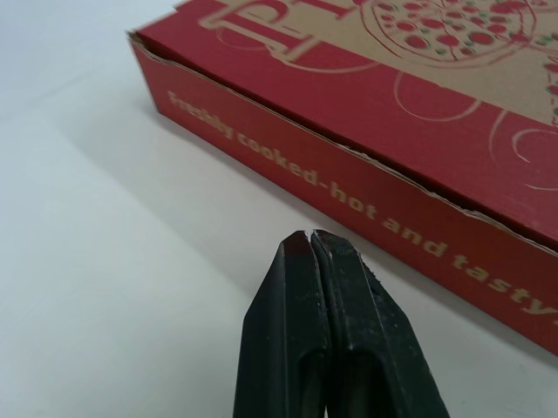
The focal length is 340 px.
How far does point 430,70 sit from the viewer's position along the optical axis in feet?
0.431

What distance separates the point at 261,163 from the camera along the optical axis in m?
0.154

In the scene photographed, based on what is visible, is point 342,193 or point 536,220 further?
point 342,193

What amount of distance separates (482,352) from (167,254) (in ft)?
0.399

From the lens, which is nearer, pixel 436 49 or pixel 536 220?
pixel 536 220

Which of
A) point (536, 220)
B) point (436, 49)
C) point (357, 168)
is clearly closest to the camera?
point (536, 220)

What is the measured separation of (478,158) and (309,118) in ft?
0.171

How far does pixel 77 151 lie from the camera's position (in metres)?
0.174

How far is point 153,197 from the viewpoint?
163 millimetres

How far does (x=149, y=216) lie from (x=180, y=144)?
4.5 cm

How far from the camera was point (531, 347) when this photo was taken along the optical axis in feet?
0.379

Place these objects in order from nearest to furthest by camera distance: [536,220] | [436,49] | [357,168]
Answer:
1. [536,220]
2. [357,168]
3. [436,49]

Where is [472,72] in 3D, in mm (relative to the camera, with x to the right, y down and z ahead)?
(72, -52, 130)

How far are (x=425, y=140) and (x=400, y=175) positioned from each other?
0.014 m

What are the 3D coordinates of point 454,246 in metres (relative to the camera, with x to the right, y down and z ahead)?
(0.054, 0.011, 0.108)

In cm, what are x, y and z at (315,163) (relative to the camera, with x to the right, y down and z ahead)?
(1.2, -1.7, 12.7)

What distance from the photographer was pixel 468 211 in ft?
0.315

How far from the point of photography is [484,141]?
105 millimetres

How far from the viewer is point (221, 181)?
0.541 feet

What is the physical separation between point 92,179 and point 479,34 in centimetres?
18.9

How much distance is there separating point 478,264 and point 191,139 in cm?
14.3

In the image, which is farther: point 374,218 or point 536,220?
point 374,218

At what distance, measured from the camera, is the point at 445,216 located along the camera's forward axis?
10.2cm
